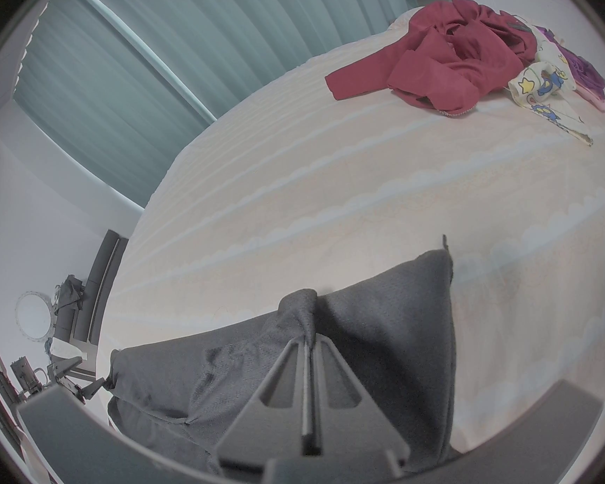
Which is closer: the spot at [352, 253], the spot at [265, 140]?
spot at [352, 253]
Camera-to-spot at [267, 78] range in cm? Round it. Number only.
98
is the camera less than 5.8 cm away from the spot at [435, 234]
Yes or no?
No
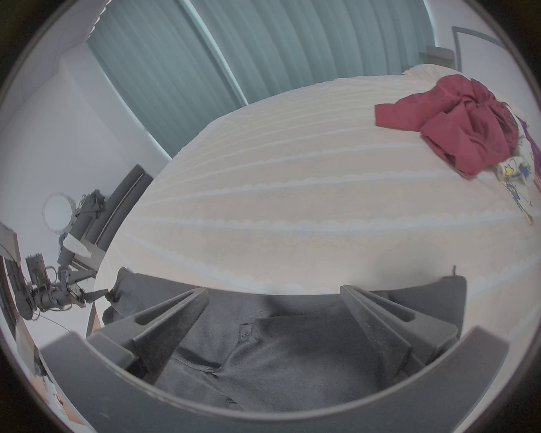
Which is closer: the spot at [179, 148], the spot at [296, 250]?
spot at [296, 250]
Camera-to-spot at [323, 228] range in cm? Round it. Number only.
16
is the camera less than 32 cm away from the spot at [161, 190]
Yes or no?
No
